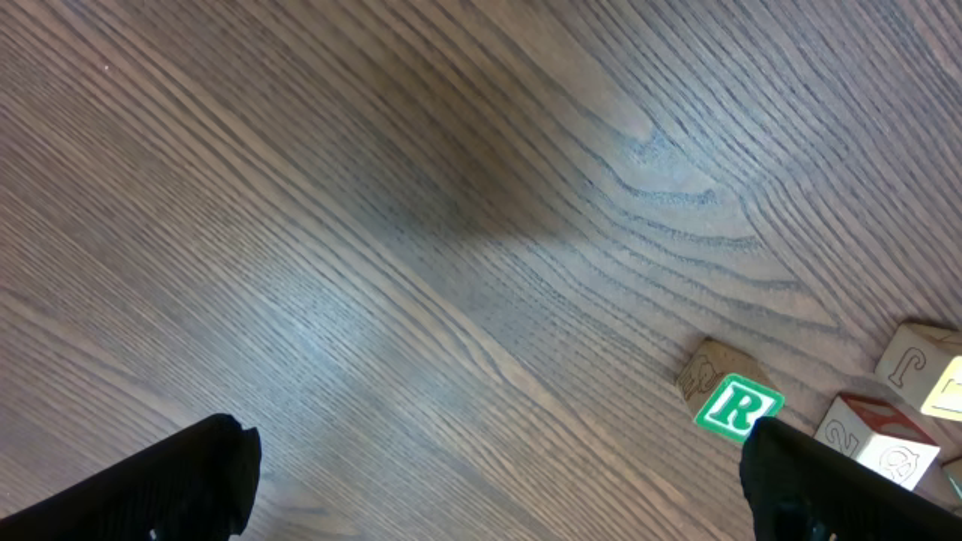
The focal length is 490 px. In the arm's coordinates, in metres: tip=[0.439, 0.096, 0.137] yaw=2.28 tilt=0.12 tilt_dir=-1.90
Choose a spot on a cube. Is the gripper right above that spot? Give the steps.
Cube: at (866, 429)
Going straight down, the gripper lands at: (501, 238)
Gap right in the image ≈ 0.171 m
Gap up in the image ≈ -0.078 m
Image right, in the arm's axes = (cos(yaw), sin(yaw)) = (cos(2.28), sin(2.28)) = (-0.651, 0.759)
Image up, in the arm's axes = (-sin(yaw), cos(yaw)) = (-0.759, -0.651)
Move = gap right * image right + gap up * image up = 0.171 * (-0.651, 0.759) + (-0.078) * (-0.759, -0.651) = (-0.052, 0.181) m
New position = tip + move = (0.439, 0.096) + (-0.052, 0.181) = (0.387, 0.277) m
Distance to move = sqrt((-0.052)^2 + 0.181^2) = 0.188 m
Lined up (within 0.02 m)? 0.188 >= 0.02, so no
